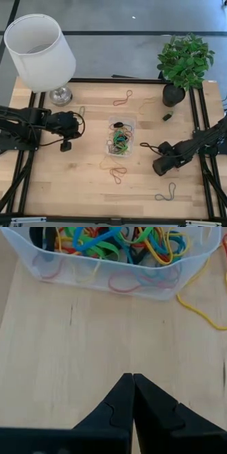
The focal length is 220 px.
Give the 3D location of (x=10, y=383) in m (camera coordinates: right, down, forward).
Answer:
(-0.102, 0.042, 0.212)

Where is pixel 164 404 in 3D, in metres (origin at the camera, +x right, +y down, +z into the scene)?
(0.017, 0.021, 0.073)

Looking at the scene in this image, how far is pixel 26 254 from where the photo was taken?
0.710 feet

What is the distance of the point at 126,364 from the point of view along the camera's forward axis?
226mm

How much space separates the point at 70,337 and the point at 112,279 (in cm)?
7.6

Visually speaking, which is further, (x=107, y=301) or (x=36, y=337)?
(x=107, y=301)

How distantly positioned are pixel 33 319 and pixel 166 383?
0.508 feet

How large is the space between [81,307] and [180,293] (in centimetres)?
11.5

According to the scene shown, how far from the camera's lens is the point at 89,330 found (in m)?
0.237

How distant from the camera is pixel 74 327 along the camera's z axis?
23.7cm

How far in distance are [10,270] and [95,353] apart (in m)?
0.144

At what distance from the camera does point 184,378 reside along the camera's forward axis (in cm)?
22.5

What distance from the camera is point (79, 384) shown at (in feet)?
0.709

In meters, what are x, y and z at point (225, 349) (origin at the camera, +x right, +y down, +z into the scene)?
(0.119, 0.010, 0.238)

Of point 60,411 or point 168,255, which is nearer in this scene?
point 60,411

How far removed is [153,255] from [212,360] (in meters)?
0.129

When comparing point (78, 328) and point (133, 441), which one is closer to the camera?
point (133, 441)

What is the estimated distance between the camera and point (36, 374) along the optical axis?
21.7 centimetres

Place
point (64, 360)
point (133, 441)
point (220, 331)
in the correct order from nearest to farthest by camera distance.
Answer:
1. point (133, 441)
2. point (64, 360)
3. point (220, 331)

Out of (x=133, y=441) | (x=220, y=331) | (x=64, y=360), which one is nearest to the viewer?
(x=133, y=441)

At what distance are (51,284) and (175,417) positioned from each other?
0.745 ft

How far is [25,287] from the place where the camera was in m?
0.251

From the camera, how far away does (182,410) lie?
6.9 cm
